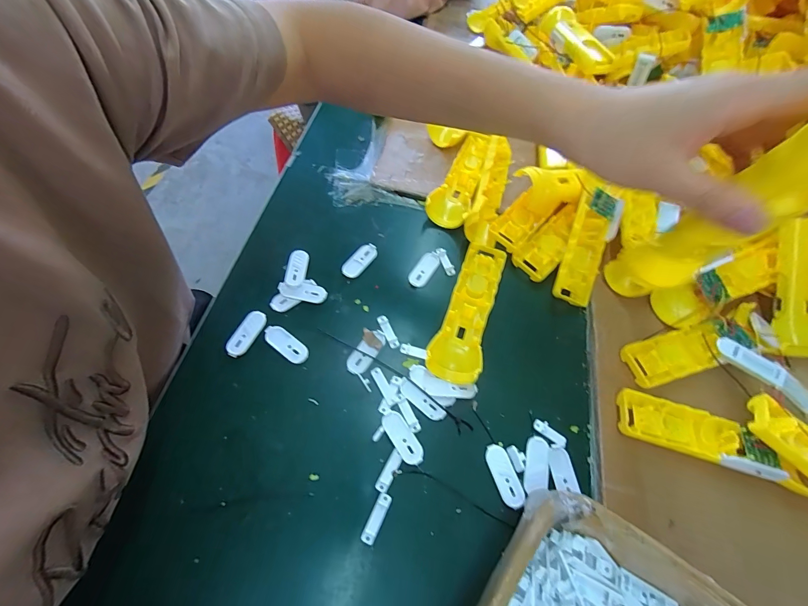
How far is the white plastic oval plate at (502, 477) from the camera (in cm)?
30.7
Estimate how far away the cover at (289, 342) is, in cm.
35.5
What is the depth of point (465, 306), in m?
0.363
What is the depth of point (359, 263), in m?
0.407
